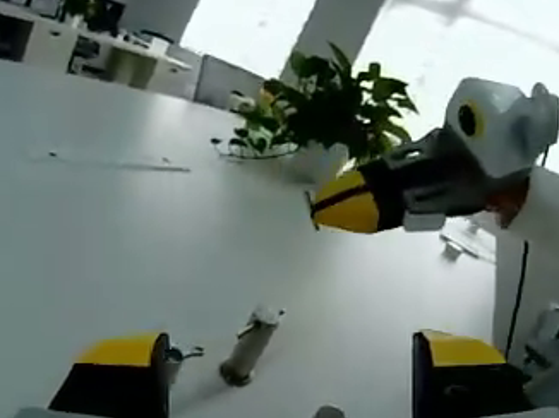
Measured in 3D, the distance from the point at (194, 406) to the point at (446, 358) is 7 in.
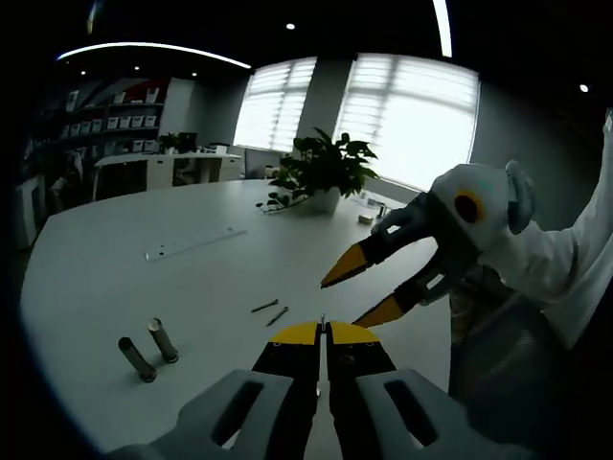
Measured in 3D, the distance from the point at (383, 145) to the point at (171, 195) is 90 in.
